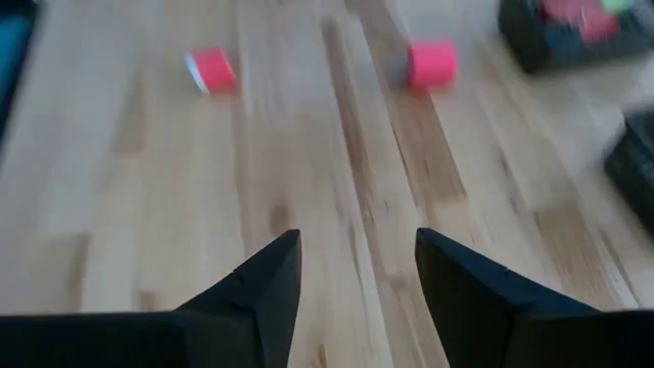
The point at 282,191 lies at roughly 27.9 centimeters from the camera.
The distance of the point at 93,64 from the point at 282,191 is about 26.3 centimeters.
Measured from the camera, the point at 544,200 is 26.5 centimeters away.
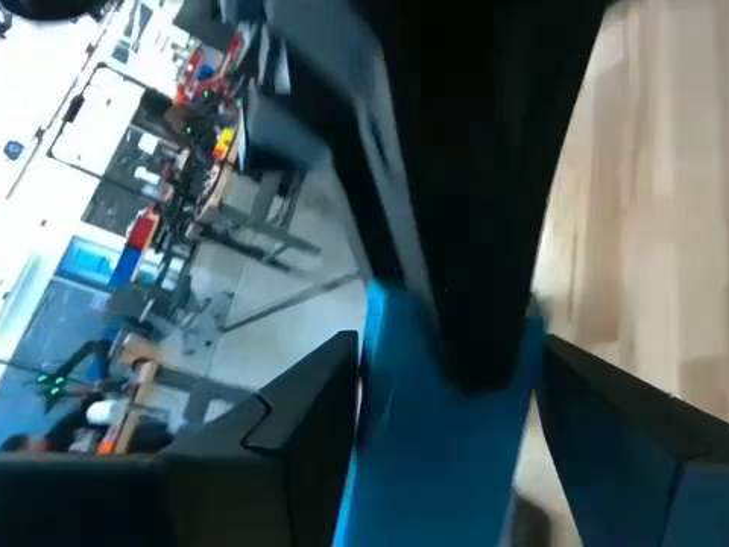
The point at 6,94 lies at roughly 353.9 centimeters from the camera.
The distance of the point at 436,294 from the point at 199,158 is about 393.3 centimeters.
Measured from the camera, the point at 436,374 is 9.1 centimeters away.
